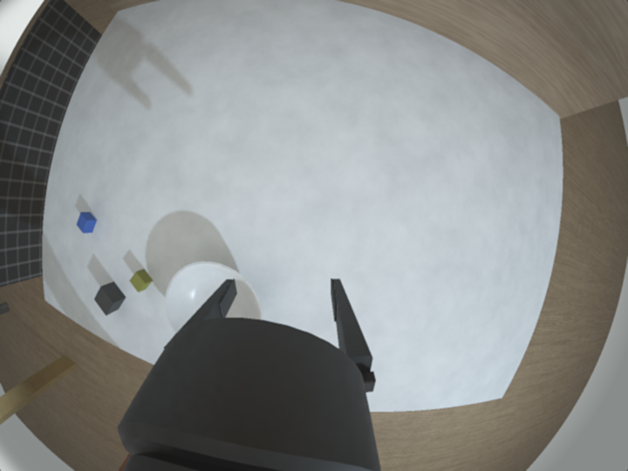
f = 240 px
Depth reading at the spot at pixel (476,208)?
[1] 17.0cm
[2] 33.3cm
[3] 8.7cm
[2]
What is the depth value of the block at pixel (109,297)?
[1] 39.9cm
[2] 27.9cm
[2]
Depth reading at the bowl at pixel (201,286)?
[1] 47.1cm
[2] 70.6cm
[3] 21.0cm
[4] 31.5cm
[4]
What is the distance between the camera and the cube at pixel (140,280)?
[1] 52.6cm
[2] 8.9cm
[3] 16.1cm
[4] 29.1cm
[4]
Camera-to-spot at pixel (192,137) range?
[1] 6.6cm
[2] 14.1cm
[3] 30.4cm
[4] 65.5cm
[3]
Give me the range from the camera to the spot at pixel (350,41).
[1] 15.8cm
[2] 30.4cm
[2]
